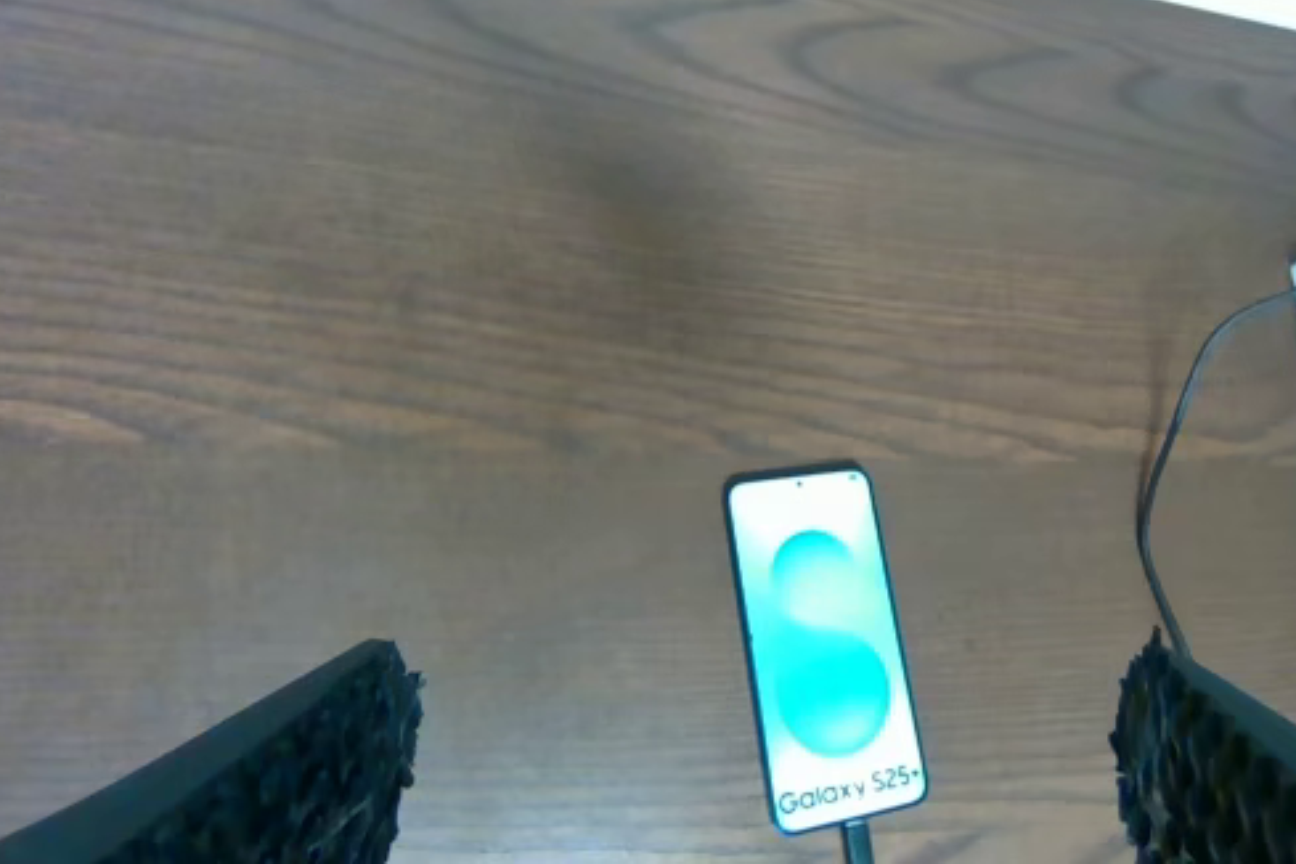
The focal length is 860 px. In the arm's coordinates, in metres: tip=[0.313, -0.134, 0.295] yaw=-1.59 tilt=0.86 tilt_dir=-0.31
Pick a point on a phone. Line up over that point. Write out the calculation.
Phone: pixel (817, 616)
Spot straight below the gripper: (545, 701)
Error right in the image ≈ 0.120 m
Error up in the image ≈ 0.038 m
Image right, in the arm's axes = (cos(yaw), sin(yaw)) = (cos(-1.59), sin(-1.59)) = (-0.019, -1.000)
Image up, in the arm's axes = (-sin(yaw), cos(yaw)) = (1.000, -0.019)
Move = error right × image right + error up × image up = 0.120 × (-0.019, -1.000) + 0.038 × (1.000, -0.019) = (0.036, -0.121) m
Target = tip + move = (0.313, -0.134) + (0.036, -0.121) = (0.349, -0.255) m
Length of the move = √(0.036² + (-0.121)²) = 0.126 m
Lined up before moving (within 0.02 m)? 0.126 ≥ 0.02, so no
